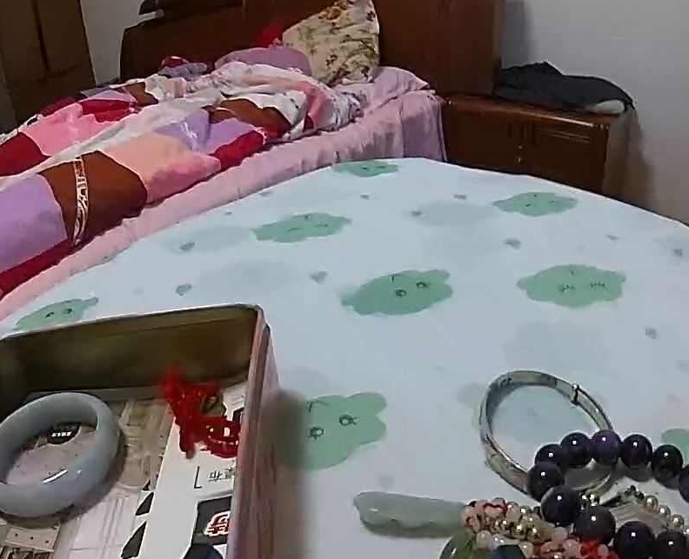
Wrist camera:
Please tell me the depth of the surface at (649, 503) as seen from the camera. around 16.2 centimetres
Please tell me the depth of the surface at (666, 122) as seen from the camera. around 155.8 centimetres
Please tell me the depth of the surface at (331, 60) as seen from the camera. around 168.8 centimetres
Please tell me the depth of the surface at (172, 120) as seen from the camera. around 122.4 centimetres
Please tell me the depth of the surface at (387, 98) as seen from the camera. around 161.9 centimetres
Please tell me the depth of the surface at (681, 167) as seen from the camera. around 158.9 centimetres
